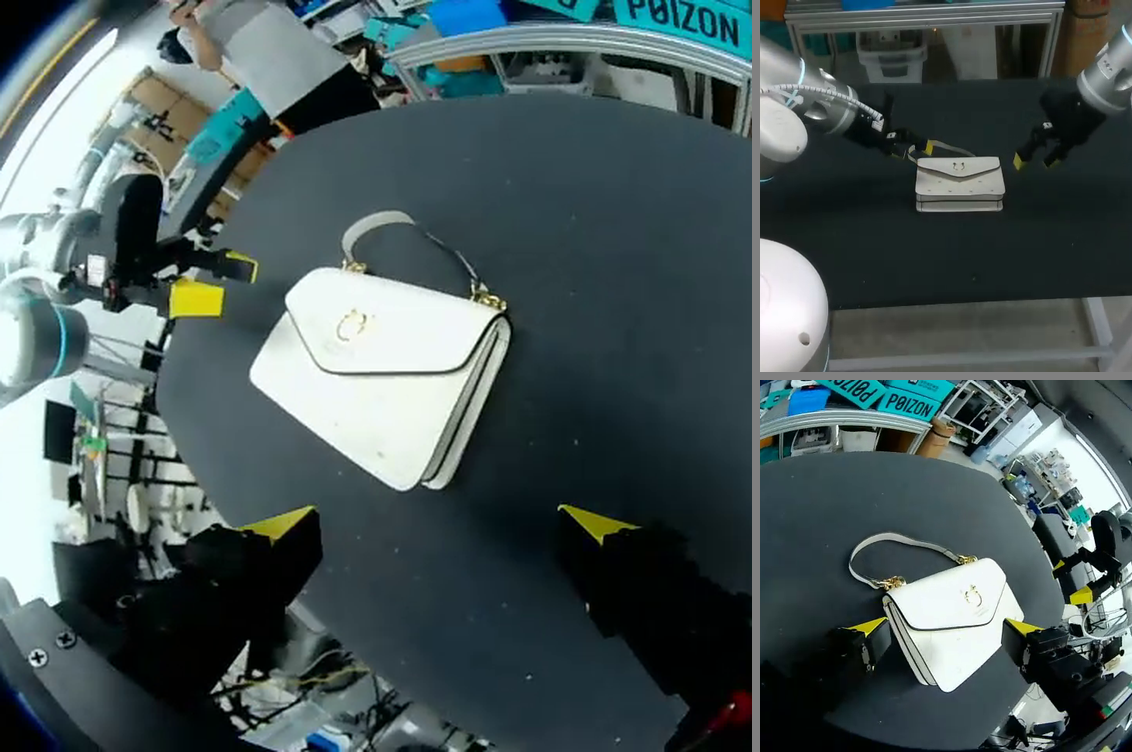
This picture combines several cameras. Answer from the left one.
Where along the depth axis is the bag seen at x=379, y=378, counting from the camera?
roughly 22.4 centimetres
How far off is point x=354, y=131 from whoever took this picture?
roughly 47.5 centimetres
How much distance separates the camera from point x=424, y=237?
roughly 30.8 centimetres
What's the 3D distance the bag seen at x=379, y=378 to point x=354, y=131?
roughly 50.8 centimetres
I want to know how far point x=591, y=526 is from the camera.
roughly 7.7 centimetres
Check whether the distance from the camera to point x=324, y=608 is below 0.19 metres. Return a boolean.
false
